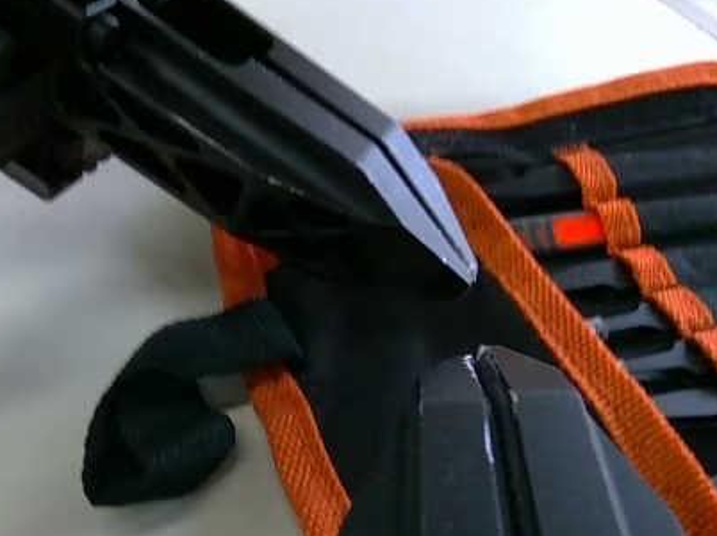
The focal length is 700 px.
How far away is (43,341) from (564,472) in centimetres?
11.9

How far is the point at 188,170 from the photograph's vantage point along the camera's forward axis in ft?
0.431

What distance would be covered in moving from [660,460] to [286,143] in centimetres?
8.7

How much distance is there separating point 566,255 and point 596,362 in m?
0.034

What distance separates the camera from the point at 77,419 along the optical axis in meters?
0.133

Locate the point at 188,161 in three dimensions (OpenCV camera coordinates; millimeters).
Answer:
(-30, -19, 130)

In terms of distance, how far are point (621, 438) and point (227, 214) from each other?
0.084 metres

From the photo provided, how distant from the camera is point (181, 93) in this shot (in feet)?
0.407

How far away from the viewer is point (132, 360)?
139 mm

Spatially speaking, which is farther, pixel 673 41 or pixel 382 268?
pixel 673 41

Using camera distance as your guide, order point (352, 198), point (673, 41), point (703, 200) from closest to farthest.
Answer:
1. point (352, 198)
2. point (703, 200)
3. point (673, 41)

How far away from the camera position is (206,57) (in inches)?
4.94

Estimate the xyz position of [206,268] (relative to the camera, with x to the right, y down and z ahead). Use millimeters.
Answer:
(-35, 0, 165)

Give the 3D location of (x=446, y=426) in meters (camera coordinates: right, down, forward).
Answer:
(0.009, 0.016, 0.068)

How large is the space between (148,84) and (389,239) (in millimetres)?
49

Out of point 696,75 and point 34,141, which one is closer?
point 34,141

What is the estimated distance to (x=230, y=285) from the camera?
160mm

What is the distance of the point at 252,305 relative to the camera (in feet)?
0.491

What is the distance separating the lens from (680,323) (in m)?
0.144

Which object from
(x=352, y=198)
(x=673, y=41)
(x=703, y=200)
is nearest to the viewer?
(x=352, y=198)

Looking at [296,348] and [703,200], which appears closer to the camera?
[296,348]

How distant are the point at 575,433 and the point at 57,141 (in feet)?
0.385

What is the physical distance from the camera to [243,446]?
0.432 feet
